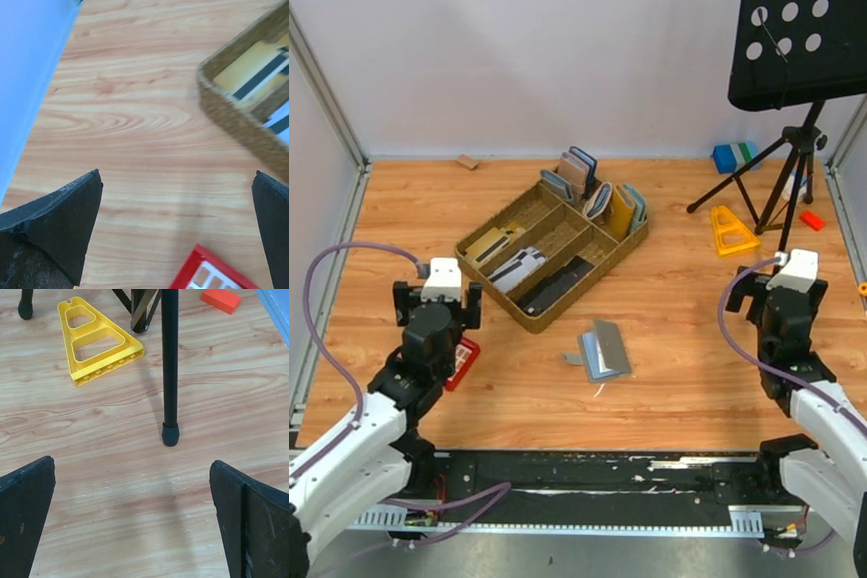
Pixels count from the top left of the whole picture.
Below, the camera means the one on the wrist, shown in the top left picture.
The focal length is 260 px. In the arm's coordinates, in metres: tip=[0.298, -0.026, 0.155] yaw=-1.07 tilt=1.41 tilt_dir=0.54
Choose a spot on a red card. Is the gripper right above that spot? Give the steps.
Red card: pixel (215, 274)
Where the gripper would land: (208, 229)
Offset right in the image ≈ 0.005 m
Offset up in the image ≈ -0.043 m
Image right, in the arm's axes = (cos(yaw), sin(yaw)) = (cos(-1.07), sin(-1.07)) = (0.480, -0.877)
Image up, in the arm's axes = (-sin(yaw), cos(yaw)) = (0.877, 0.480)
Move = offset right × image right + offset up × image up = 0.005 × (0.480, -0.877) + (-0.043) × (0.877, 0.480) = (-0.035, -0.025) m
New position = tip + move = (0.298, -0.026) + (-0.035, -0.025) = (0.263, -0.051) m
Distance to move = √((-0.035)² + (-0.025)²) = 0.043 m
Lined up (within 0.02 m)? 0.043 ≥ 0.02, so no
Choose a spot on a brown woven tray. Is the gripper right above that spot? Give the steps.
Brown woven tray: pixel (233, 126)
Where the gripper would land: (208, 229)
Offset right in the image ≈ 0.038 m
Offset up in the image ≈ 0.100 m
Image right, in the arm's axes = (cos(yaw), sin(yaw)) = (cos(-1.07), sin(-1.07)) = (0.480, -0.877)
Image up, in the arm's axes = (-sin(yaw), cos(yaw)) = (0.877, 0.480)
Move = offset right × image right + offset up × image up = 0.038 × (0.480, -0.877) + 0.100 × (0.877, 0.480) = (0.106, 0.015) m
New position = tip + move = (0.298, -0.026) + (0.106, 0.015) = (0.404, -0.011) m
Distance to move = √(0.106² + 0.015²) = 0.107 m
Lined up (within 0.02 m)? 0.107 ≥ 0.02, so no
